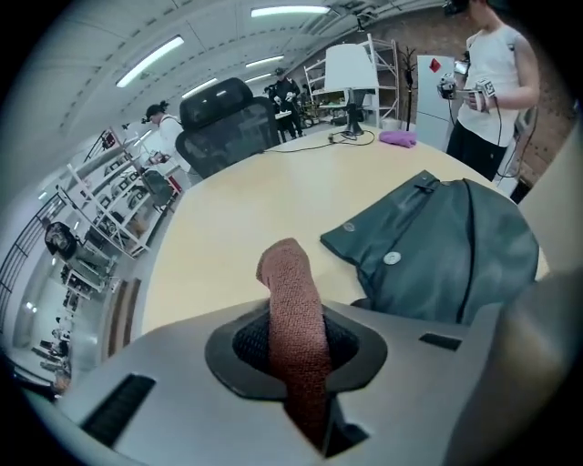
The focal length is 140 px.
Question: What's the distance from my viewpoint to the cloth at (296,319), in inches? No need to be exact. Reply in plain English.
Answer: Seen from the camera, the cloth at (296,319) lies at a depth of 3 in.

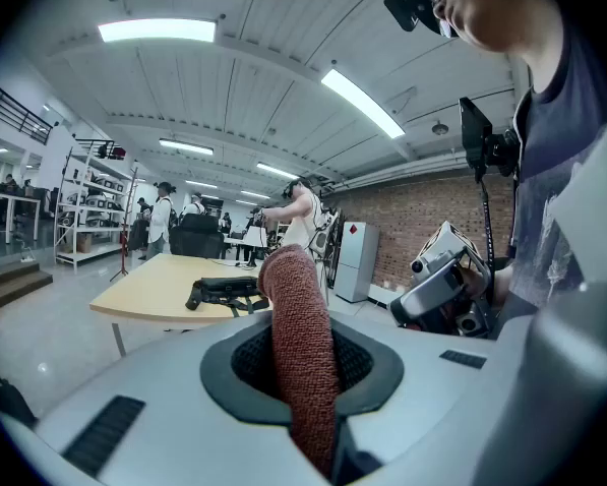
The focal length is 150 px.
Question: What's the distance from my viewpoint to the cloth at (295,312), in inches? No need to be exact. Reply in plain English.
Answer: Seen from the camera, the cloth at (295,312) lies at a depth of 3 in.

